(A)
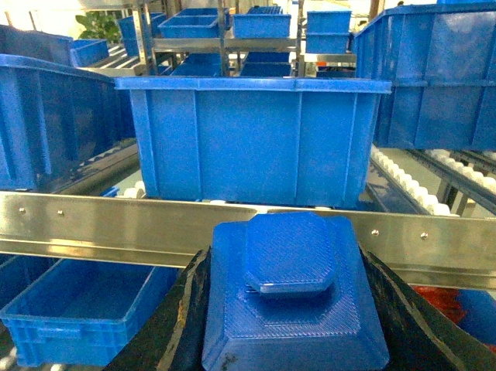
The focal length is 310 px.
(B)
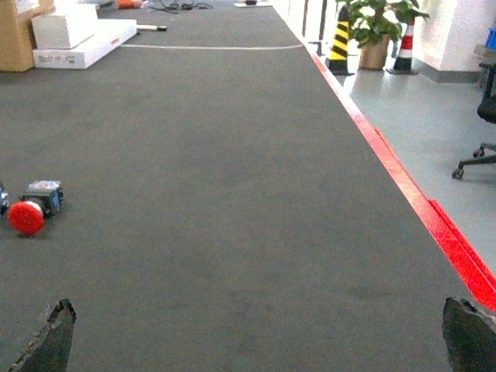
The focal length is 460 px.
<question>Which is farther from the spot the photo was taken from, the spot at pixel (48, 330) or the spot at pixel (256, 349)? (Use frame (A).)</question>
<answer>spot at pixel (48, 330)</answer>
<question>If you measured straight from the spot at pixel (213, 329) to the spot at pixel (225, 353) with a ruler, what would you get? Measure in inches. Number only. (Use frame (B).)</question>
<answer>1.1</answer>
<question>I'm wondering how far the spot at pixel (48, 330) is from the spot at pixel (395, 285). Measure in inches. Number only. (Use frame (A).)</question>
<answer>35.6</answer>
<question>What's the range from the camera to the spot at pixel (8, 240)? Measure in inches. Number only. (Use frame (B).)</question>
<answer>19.1</answer>
